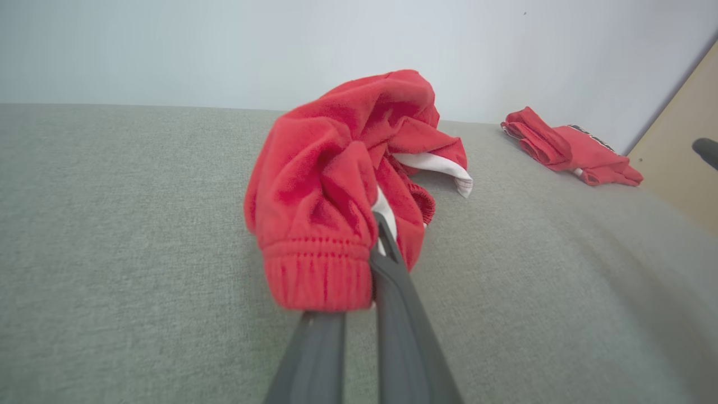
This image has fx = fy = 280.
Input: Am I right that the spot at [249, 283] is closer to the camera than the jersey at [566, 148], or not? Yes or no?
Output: yes
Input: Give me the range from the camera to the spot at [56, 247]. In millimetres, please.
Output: 145
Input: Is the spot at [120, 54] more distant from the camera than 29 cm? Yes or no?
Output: yes
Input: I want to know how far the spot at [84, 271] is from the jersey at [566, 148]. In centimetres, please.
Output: 51.2
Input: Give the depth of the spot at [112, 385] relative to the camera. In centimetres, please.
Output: 11.0
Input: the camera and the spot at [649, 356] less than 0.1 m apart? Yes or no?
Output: no
